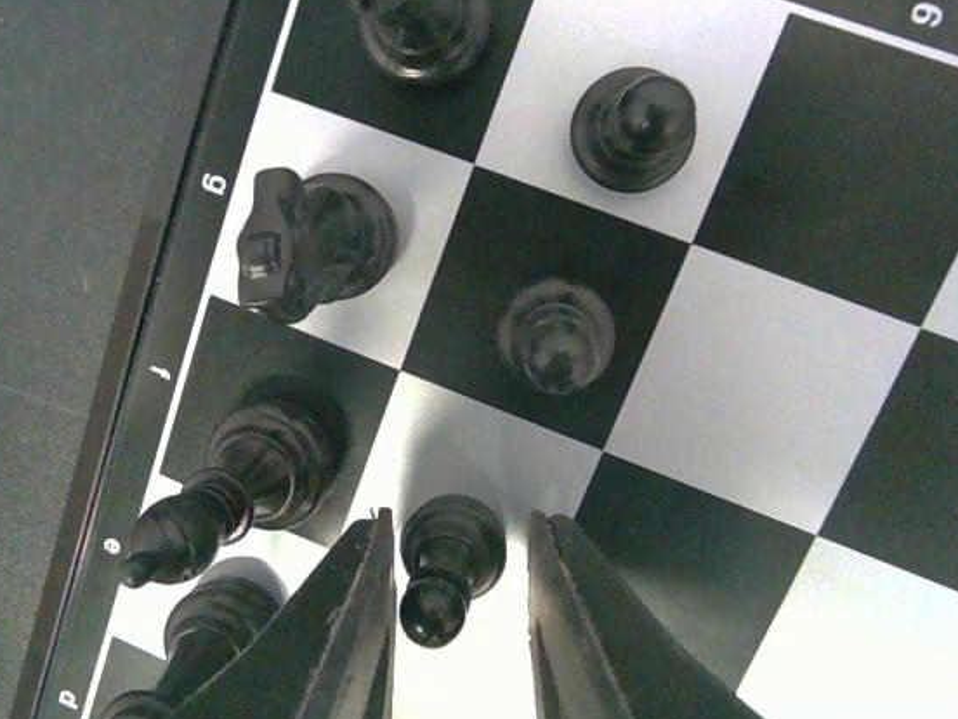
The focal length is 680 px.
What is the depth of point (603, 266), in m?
0.094
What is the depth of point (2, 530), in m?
0.136
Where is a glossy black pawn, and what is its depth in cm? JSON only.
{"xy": [634, 117], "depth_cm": 7.0}
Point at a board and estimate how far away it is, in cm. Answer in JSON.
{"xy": [781, 459], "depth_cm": 9.3}
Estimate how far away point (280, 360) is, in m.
0.103
